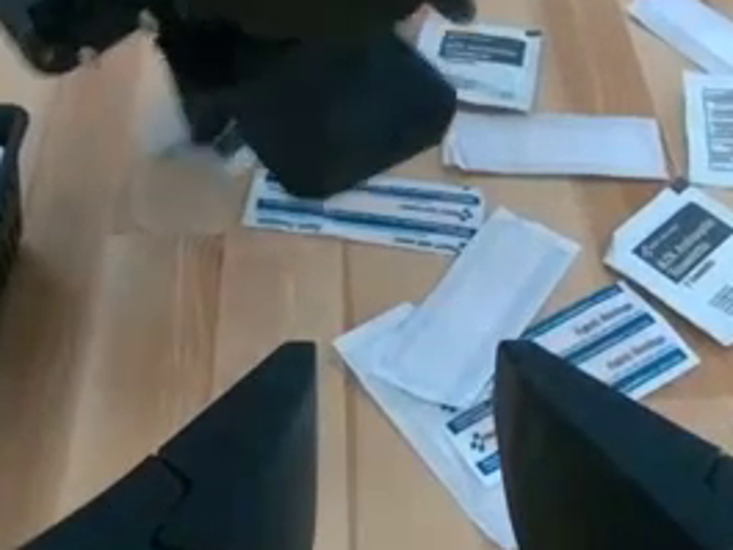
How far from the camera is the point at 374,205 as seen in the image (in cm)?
34.5

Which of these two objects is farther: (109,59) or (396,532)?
(109,59)

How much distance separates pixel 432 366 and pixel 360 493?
0.051 meters

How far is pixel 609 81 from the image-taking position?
0.390 metres

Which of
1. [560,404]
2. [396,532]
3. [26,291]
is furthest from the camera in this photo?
[26,291]

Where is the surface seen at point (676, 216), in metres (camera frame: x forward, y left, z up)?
(0.341, -0.116, 0.022)

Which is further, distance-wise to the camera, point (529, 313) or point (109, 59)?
point (109, 59)

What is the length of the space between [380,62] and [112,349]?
5.23 inches

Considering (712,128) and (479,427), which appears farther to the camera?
(712,128)

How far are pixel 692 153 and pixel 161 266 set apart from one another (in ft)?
0.699

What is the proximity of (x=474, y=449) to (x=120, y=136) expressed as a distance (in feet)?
0.635

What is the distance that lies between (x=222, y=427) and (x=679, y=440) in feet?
0.132

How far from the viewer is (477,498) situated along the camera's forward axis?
0.906 ft

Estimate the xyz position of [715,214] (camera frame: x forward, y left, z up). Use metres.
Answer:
(0.341, -0.131, 0.023)

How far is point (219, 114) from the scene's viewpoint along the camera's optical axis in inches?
11.09

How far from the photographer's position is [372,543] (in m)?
0.269

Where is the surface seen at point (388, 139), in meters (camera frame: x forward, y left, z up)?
(0.288, -0.007, 0.044)

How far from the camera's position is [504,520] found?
0.273 metres

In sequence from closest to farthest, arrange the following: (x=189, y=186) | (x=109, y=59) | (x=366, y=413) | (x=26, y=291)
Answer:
1. (x=366, y=413)
2. (x=26, y=291)
3. (x=189, y=186)
4. (x=109, y=59)

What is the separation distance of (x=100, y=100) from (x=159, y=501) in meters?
0.340

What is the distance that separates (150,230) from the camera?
33.7 centimetres

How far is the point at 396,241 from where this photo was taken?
335 millimetres

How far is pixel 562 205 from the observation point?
1.139ft
